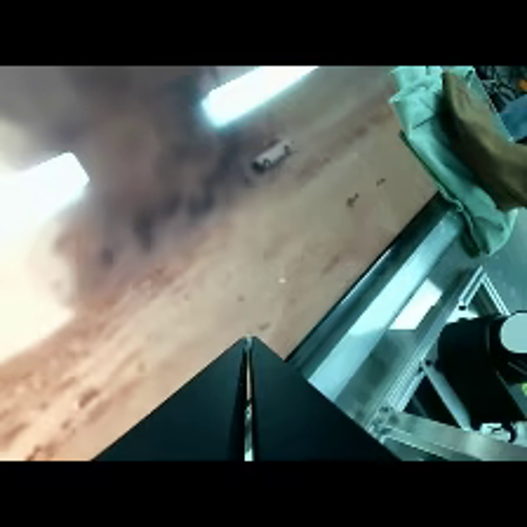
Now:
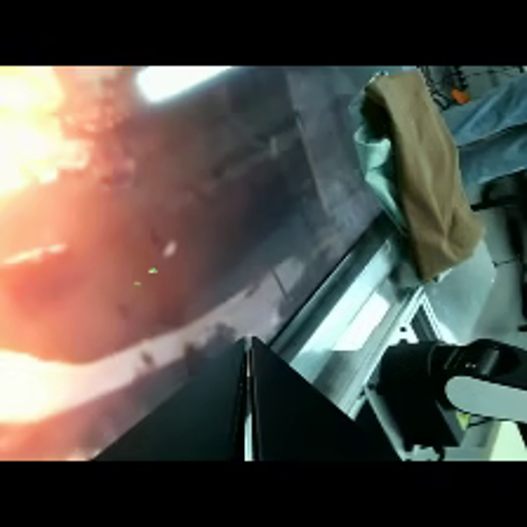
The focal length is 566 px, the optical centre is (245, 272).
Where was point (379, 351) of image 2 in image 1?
[437, 329]
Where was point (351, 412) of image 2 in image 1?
[410, 388]
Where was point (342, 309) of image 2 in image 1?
[393, 289]
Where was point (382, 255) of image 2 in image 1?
[435, 236]
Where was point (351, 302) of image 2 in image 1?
[403, 283]
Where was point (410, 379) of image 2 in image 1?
[468, 354]
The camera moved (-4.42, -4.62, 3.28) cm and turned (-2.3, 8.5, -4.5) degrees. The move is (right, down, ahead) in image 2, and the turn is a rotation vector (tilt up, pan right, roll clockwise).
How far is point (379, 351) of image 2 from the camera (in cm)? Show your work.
Match in image 1: (437, 329)
Lens distortion: small
Without the rotation = (437, 329) rotated by (2.3, -8.5, 4.5) degrees = (343, 315)
Shift in x = 343 - 379 = -36 px
Pixels from centre = 343 - 245 = 98 px
Depth = (focal length * move right - pixels from centre * move ahead) / shift = (566 * (-4.42) - 98 * 3.28) / (-36) = (-2501.72 - 321.44) / (-36) = -2823.16 / (-36) = 78.4 cm
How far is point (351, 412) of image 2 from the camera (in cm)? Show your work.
Match in image 1: (410, 388)
Lens distortion: small
Without the rotation = (410, 388) rotated by (2.3, -8.5, 4.5) degrees = (313, 370)
Shift in y = 370 - 412 = -42 px
Pixels from centre = 370 - 272 = 98 px
Depth = (focal length * move down - pixels from centre * move ahead) / shift = (566 * (-4.62) - 98 * 3.28) / (-42) = (-2614.92 - 321.44) / (-42) = -2936.36 / (-42) = 69.9 cm
